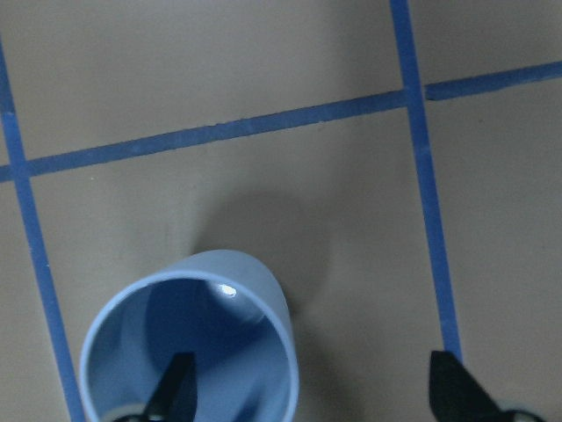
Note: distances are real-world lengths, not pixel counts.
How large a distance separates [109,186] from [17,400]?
0.15 metres

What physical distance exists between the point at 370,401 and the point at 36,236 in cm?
22.8

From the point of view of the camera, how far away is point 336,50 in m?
0.23

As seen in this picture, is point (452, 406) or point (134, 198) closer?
point (452, 406)

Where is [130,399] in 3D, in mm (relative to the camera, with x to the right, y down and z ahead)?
(-64, 78, 168)

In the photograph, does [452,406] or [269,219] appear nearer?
[452,406]

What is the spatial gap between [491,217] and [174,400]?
201 millimetres

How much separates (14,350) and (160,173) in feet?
0.48

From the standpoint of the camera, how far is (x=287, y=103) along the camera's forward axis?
0.766 feet

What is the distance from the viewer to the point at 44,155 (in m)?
0.24

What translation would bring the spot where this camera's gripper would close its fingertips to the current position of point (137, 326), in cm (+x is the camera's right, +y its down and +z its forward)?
(-8.0, -0.5, 2.6)

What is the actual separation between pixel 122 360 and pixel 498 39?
0.25 metres

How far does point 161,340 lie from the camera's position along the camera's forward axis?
0.667 ft

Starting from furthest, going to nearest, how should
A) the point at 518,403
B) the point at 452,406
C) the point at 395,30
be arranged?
the point at 518,403
the point at 395,30
the point at 452,406

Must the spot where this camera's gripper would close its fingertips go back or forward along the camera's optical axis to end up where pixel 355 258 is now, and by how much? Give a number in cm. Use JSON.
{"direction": "forward", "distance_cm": 8.2}

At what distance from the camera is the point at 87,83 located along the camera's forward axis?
236mm

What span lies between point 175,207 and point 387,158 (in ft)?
0.42

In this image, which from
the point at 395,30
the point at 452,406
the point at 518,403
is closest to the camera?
the point at 452,406

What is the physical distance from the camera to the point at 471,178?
23.6cm

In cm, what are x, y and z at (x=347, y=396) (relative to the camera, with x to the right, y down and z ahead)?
(3.9, 11.5, 25.1)

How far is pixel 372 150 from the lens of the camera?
235mm

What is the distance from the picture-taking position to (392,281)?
0.24 m

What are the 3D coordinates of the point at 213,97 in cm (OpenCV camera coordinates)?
(-4.1, -6.5, 23.4)

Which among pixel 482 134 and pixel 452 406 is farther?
pixel 482 134

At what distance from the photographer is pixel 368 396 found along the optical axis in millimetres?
250

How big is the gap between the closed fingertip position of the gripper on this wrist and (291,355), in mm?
10

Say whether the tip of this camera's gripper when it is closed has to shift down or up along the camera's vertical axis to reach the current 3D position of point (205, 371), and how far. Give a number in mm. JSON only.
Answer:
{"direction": "down", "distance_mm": 24}
